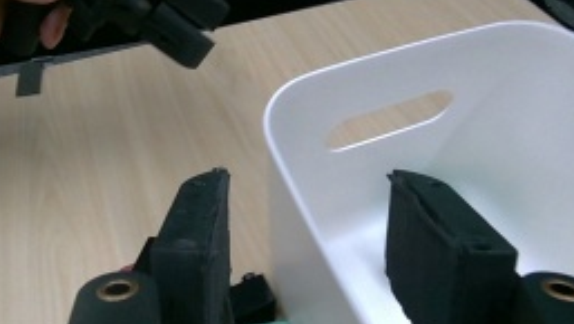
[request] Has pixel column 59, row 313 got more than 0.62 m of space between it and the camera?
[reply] no
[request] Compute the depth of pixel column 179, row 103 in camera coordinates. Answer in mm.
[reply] about 428 mm
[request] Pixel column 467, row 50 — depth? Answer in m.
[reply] about 0.263 m
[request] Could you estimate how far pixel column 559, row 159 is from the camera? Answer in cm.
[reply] about 28.5 cm
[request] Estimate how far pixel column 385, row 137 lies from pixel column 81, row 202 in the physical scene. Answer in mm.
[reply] about 225 mm
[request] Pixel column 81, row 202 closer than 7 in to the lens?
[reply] no
